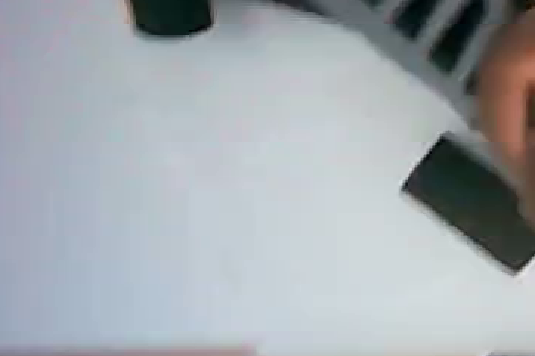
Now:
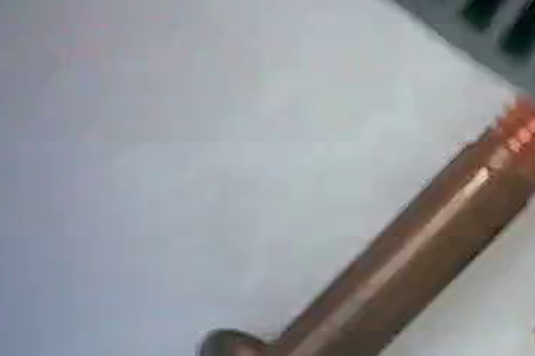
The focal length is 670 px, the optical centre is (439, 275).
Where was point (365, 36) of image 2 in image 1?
[136, 349]
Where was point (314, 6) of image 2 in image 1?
[99, 325]
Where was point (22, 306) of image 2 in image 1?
out of view
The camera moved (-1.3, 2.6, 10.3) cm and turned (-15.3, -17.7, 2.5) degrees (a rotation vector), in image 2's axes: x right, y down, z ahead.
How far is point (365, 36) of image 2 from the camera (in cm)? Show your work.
Same point in image 1: (136, 349)
Lens distortion: small
With the camera's turn undone = (136, 349) rotated by (15.3, 17.7, -2.5) degrees = (361, 177)
Shift in y = 177 - 36 = 141 px
Pixels from centre = 177 - 275 = -98 px
Depth = (focal length * move down - pixels from centre * move ahead) / shift = (670 * 2.6 - (-98) * 10.3) / 141 = (1742 - (-1009.4)) / 141 = 2751.4 / 141 = 19.5 cm
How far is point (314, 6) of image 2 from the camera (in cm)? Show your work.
Same point in image 1: (99, 325)
Lens distortion: small
With the camera's turn undone = (99, 325) rotated by (15.3, 17.7, -2.5) degrees = (327, 156)
Shift in y = 156 - 6 = 150 px
Pixels from centre = 156 - 275 = -119 px
Depth = (focal length * move down - pixels from centre * move ahead) / shift = (670 * 2.6 - (-119) * 10.3) / 150 = (1742 - (-1225.7)) / 150 = 2967.7 / 150 = 19.8 cm
